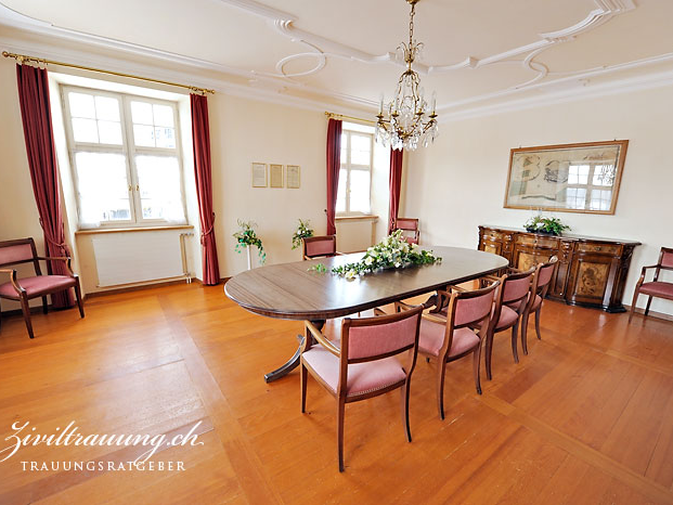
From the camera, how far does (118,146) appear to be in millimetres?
3987

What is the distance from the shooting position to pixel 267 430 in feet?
6.11

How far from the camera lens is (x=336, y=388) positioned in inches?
63.9

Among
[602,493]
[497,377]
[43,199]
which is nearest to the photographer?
[602,493]

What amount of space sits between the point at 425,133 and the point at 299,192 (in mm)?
2740

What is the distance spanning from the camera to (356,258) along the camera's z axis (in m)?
3.03

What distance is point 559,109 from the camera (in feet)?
14.0

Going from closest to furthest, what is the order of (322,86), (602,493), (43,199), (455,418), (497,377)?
1. (602,493)
2. (455,418)
3. (497,377)
4. (43,199)
5. (322,86)

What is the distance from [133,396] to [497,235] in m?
4.73

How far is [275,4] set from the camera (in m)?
2.41

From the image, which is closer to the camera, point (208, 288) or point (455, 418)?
point (455, 418)

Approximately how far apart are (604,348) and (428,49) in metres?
3.38

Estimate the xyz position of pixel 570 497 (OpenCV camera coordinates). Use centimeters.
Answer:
(112, 117, 146)

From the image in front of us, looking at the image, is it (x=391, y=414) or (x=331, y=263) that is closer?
(x=391, y=414)

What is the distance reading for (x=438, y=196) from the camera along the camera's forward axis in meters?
5.93

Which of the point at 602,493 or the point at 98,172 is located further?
the point at 98,172

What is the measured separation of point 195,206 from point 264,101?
1.83 metres

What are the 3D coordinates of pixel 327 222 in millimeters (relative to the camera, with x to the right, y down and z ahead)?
(-150, -532, 5479)

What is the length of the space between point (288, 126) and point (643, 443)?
16.4 feet

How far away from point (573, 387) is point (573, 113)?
3724 millimetres

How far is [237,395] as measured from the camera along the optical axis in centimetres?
218

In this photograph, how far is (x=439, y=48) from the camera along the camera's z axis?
3.07 metres

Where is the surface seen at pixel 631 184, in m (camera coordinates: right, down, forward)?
(3.64, -0.84, 3.76)
